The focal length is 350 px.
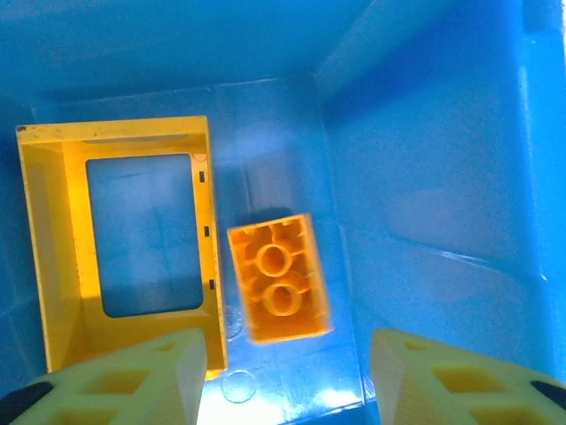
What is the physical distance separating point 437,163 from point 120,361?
91 millimetres

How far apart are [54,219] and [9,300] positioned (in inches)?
1.34

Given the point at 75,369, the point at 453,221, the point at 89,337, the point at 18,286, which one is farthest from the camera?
the point at 89,337

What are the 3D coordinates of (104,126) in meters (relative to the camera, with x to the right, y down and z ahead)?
(-0.063, -0.030, 0.123)

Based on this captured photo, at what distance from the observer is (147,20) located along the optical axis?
0.317 feet

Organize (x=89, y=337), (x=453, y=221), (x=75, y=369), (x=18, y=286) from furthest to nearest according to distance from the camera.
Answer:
(x=89, y=337), (x=18, y=286), (x=453, y=221), (x=75, y=369)

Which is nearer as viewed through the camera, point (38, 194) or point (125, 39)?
point (125, 39)

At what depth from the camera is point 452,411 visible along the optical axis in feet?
0.178

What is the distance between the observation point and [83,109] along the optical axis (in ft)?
0.485

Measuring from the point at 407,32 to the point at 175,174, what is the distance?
10.9 cm

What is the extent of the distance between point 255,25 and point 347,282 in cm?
12.1

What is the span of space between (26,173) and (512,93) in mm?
144

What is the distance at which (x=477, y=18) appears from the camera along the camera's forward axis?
74 millimetres

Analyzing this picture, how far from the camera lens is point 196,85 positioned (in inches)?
5.96

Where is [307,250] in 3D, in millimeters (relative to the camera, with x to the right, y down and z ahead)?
(10, 15, 140)

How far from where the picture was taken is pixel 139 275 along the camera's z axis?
0.156 metres

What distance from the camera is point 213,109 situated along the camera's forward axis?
157 mm

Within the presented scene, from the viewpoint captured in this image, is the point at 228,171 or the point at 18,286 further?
the point at 228,171

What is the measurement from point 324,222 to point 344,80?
67mm

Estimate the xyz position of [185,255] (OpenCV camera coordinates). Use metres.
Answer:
(-0.044, 0.019, 0.158)

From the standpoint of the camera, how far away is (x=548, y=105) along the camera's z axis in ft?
0.222

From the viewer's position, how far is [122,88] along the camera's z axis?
14.1 cm

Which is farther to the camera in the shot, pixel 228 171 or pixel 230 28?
pixel 228 171
